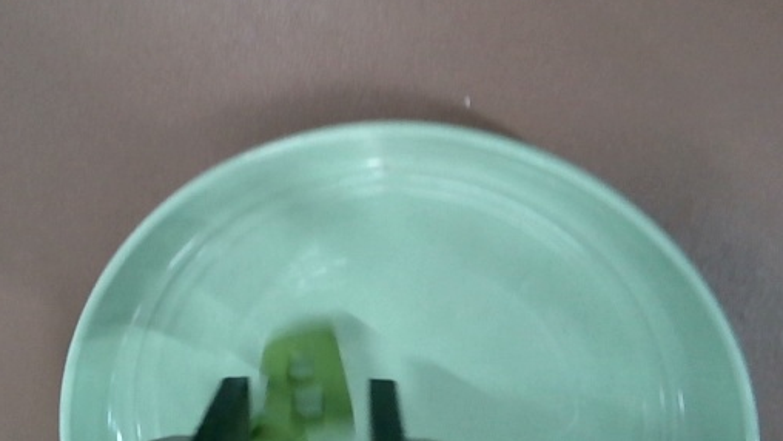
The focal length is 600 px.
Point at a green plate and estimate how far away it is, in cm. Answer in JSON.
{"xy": [543, 326], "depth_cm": 17.9}
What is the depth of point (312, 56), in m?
0.177
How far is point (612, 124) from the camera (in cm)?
17.3
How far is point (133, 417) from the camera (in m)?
0.193
